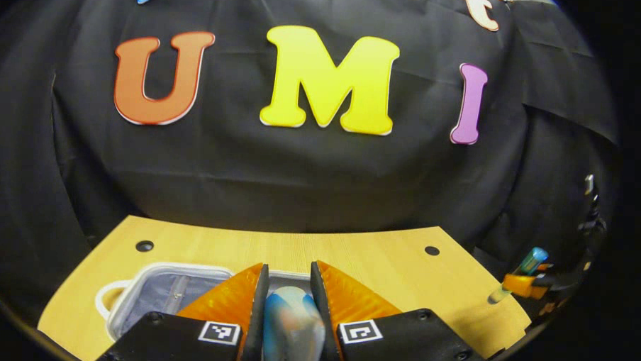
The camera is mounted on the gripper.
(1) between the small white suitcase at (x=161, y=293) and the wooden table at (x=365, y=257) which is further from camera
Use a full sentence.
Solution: Seen from the camera, of the small white suitcase at (x=161, y=293) and the wooden table at (x=365, y=257) the further one is the wooden table.
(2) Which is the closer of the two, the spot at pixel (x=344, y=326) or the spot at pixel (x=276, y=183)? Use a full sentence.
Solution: Between the spot at pixel (x=344, y=326) and the spot at pixel (x=276, y=183), the one that comes first in depth is the spot at pixel (x=344, y=326).
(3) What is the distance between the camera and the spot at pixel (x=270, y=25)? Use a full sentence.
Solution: In camera coordinates, the spot at pixel (x=270, y=25) has a depth of 39.1 centimetres.
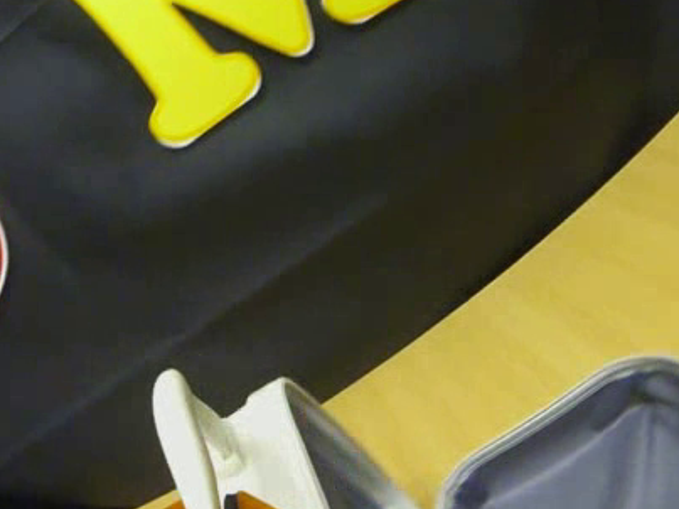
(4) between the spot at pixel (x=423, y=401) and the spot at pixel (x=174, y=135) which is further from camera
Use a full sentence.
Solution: Seen from the camera, of the spot at pixel (x=423, y=401) and the spot at pixel (x=174, y=135) the further one is the spot at pixel (x=423, y=401).
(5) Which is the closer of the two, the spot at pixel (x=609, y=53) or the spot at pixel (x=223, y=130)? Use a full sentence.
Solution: Between the spot at pixel (x=609, y=53) and the spot at pixel (x=223, y=130), the one that comes first in depth is the spot at pixel (x=223, y=130).
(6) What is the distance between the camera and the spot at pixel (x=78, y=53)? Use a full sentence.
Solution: In camera coordinates, the spot at pixel (x=78, y=53) has a depth of 37.1 centimetres.
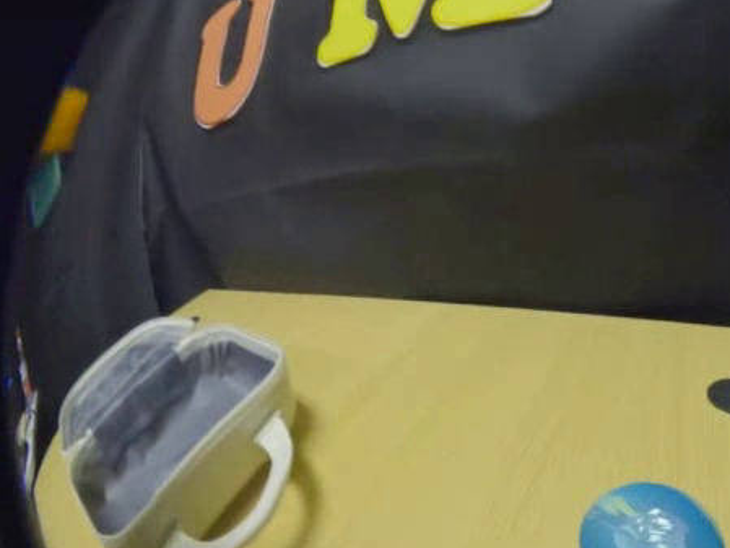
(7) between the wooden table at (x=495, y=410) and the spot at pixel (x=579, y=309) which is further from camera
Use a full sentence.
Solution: Seen from the camera, of the wooden table at (x=495, y=410) and the spot at pixel (x=579, y=309) the further one is the spot at pixel (x=579, y=309).
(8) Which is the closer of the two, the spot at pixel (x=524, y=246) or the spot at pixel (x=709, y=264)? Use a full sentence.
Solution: Between the spot at pixel (x=524, y=246) and the spot at pixel (x=709, y=264), the one that comes first in depth is the spot at pixel (x=709, y=264).
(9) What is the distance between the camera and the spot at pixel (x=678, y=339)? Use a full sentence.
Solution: In camera coordinates, the spot at pixel (x=678, y=339) has a depth of 53.3 centimetres.
